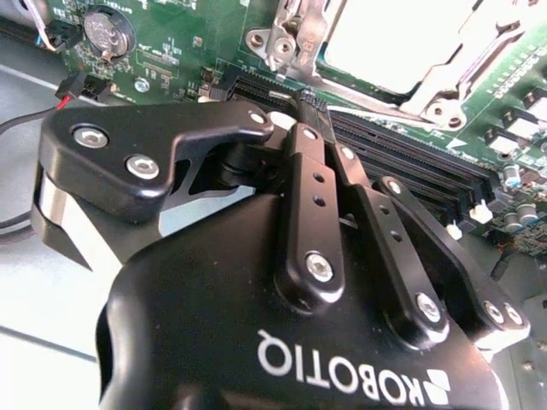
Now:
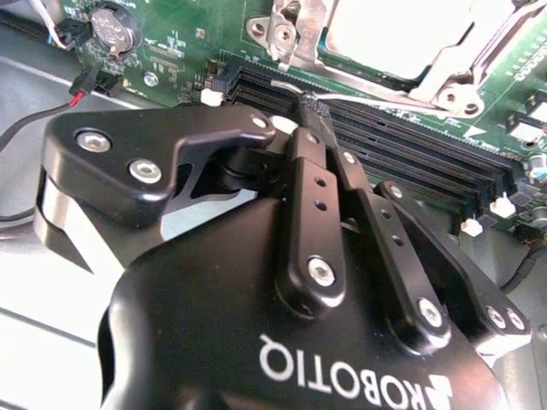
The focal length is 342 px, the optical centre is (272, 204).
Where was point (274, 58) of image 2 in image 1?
[272, 69]
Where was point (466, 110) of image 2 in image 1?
[449, 123]
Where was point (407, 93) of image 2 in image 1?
[398, 106]
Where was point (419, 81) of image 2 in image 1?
[409, 95]
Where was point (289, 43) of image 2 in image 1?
[288, 56]
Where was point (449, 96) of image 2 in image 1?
[437, 110]
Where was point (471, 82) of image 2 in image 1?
[456, 98]
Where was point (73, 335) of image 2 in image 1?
[68, 347]
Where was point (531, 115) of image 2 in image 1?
[508, 130]
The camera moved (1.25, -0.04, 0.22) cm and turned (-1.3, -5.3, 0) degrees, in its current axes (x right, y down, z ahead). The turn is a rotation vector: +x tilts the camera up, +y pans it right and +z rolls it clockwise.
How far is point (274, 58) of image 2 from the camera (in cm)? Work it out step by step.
Match in image 1: (272, 69)
Lens distortion: small
With the camera's turn undone = (272, 69) rotated by (1.3, 5.3, 0) degrees = (304, 59)
Parallax in x = 304 − 274 = 30 px
Pixels from centre = 304 − 272 = 32 px
Depth = (focal length × move right − pixels from centre × move ahead) ÷ parallax = (342 × 1.25 − 32 × 0.22) ÷ 30 = (427.5 − 7.04) ÷ 30 = 420.46 ÷ 30 = 14.0 cm
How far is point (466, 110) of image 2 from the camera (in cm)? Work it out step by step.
Match in image 1: (449, 123)
Lens distortion: small
With the camera's turn undone = (449, 123) rotated by (1.3, 5.3, 0) degrees = (492, 110)
Parallax in x = 492 − 466 = 26 px
Pixels from centre = 492 − 272 = 220 px
Depth = (focal length × move right − pixels from centre × move ahead) ÷ parallax = (342 × 1.25 − 220 × 0.22) ÷ 26 = (427.5 − 48.4) ÷ 26 = 379.1 ÷ 26 = 14.6 cm
